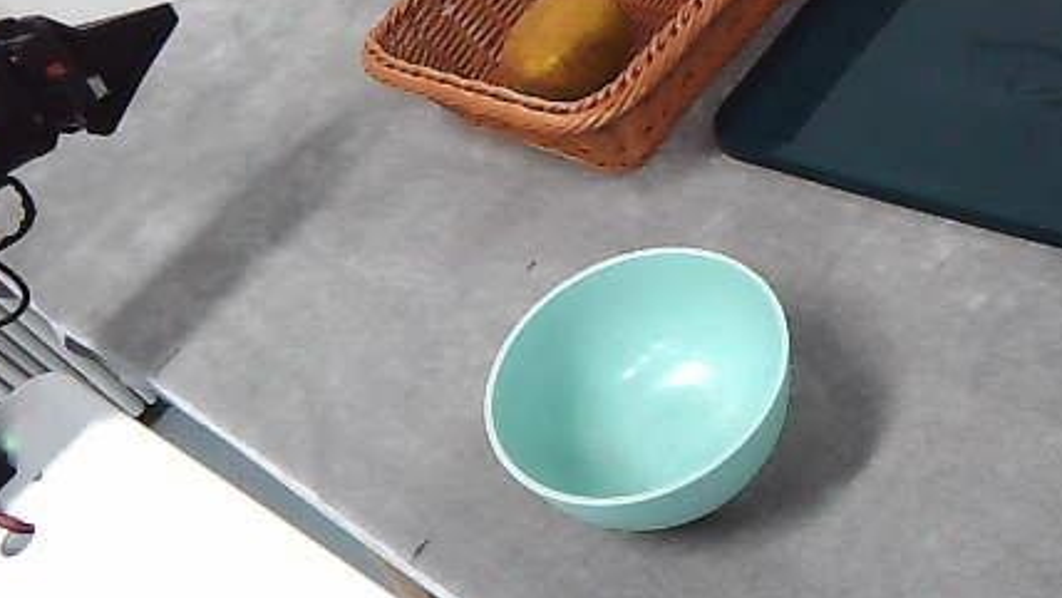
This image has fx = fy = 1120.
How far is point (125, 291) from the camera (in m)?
0.651
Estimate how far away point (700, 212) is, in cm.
53.4
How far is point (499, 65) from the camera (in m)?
0.651
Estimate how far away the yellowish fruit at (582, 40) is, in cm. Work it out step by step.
Real size ≈ 6.8 cm
Opposite edges: (504, 40), (633, 40)
Size in the image = 633 - 504 = 129 px
Depth = focal length · real size / size in the image = 1120 · 6.8 / 129 = 59.0 cm
